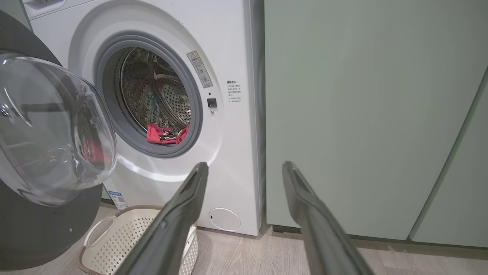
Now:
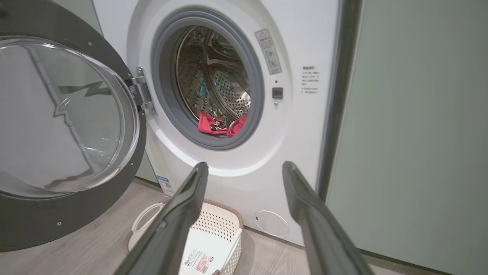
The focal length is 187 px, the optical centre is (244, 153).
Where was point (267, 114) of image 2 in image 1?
[206, 121]
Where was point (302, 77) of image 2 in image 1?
[228, 89]
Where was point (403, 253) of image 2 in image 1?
hidden
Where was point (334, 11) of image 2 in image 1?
[243, 39]
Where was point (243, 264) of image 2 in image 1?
[202, 262]
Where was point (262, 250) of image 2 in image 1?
[220, 246]
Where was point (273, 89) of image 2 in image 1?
[208, 100]
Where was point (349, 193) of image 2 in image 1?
[281, 181]
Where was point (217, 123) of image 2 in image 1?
[166, 133]
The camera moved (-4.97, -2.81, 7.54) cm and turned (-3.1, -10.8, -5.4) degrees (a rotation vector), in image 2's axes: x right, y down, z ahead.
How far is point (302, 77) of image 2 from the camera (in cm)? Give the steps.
In image 1: (228, 89)
Lens distortion: small
Corrected for the turn = (228, 89) rotated by (3.1, 10.8, 5.4) degrees = (270, 78)
Disparity in x = 270 - 302 = -32 px
Pixels from centre = 270 - 244 = 26 px
Depth = (focal length * move right - pixels from centre * move ahead) / disparity = (187 * (-4.97) - 26 * 7.54) / (-32) = (-929.39 - 196.04) / (-32) = -1125.43 / (-32) = 35.2 cm
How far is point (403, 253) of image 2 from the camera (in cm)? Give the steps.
In image 1: hidden, so can't triangulate
Estimated depth ~ 45.8 cm
